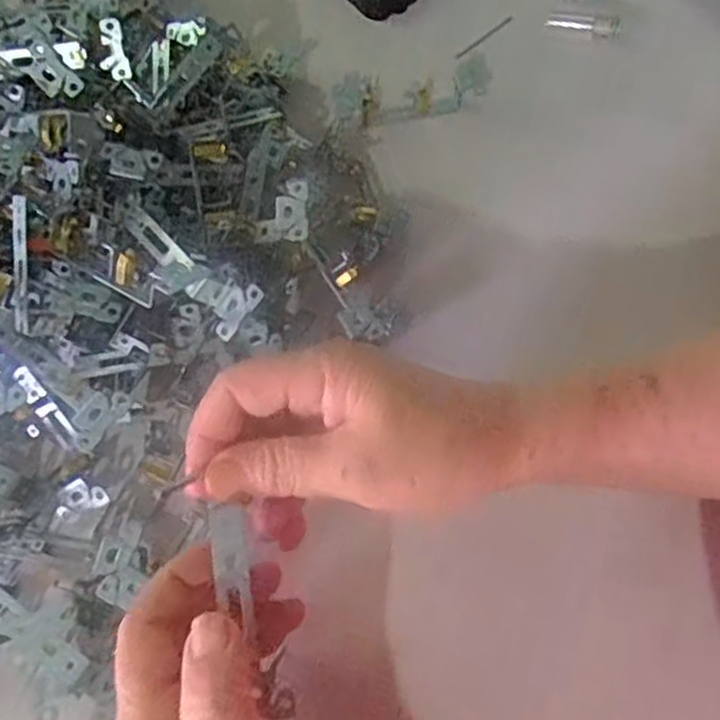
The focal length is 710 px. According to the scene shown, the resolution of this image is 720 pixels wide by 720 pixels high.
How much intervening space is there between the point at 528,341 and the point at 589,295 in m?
0.050

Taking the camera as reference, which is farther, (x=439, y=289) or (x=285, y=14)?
(x=285, y=14)

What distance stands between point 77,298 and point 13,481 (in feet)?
0.349

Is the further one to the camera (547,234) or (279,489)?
(547,234)

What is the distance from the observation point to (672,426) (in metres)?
0.309

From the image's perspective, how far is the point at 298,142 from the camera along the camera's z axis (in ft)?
1.525

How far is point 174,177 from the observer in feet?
1.350

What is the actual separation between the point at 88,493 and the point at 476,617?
213 millimetres

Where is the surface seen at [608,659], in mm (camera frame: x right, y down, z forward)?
(122, 147, 350)

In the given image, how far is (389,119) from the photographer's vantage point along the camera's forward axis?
19.74 inches

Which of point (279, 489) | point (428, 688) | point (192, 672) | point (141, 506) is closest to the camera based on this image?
point (192, 672)

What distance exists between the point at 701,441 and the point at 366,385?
0.507 ft

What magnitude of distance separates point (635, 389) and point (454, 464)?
9.1 centimetres

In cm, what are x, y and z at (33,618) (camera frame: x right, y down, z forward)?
(-15.8, 12.5, 35.3)

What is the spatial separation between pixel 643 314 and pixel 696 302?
3.4 cm

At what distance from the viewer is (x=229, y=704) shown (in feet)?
0.813

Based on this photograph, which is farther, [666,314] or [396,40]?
[396,40]

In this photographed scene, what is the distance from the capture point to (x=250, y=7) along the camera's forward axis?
0.575 m

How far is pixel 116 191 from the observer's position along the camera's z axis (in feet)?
1.321

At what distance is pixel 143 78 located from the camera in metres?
0.443

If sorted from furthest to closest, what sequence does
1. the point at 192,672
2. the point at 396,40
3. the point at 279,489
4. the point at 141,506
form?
the point at 396,40 → the point at 141,506 → the point at 279,489 → the point at 192,672

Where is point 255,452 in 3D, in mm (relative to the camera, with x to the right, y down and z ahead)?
(-42, 38, 293)

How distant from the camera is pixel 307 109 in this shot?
512 mm
